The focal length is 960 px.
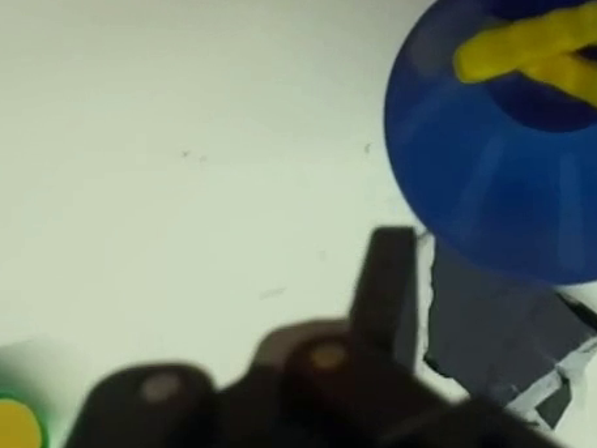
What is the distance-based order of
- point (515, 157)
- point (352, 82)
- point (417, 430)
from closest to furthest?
point (417, 430) < point (515, 157) < point (352, 82)

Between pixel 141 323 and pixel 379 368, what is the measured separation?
0.832 feet

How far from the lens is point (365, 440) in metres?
0.100

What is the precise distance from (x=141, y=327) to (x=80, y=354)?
0.089 ft

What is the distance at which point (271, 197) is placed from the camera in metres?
0.327

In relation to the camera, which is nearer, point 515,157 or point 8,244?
point 515,157

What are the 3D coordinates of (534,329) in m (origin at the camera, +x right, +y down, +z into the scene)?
(0.080, 0.036, 0.320)

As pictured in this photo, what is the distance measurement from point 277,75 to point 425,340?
106 millimetres

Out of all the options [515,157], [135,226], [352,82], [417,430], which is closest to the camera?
[417,430]

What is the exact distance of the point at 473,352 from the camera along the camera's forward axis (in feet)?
1.088

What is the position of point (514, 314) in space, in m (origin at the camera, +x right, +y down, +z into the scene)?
(0.073, 0.031, 0.321)

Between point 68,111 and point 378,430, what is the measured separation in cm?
25.6

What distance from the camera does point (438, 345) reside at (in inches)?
13.20

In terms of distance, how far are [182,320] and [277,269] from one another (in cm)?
4.2

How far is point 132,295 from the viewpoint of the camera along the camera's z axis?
35.7 centimetres

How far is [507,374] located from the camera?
0.331 m

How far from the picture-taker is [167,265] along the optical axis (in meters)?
0.348

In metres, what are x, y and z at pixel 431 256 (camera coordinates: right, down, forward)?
(0.045, 0.011, 0.323)

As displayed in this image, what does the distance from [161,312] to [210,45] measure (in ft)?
0.330

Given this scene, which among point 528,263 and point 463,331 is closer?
point 528,263

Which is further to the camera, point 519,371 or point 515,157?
point 519,371

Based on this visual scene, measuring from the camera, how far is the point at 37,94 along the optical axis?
33.4cm

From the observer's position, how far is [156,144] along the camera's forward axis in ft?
1.083
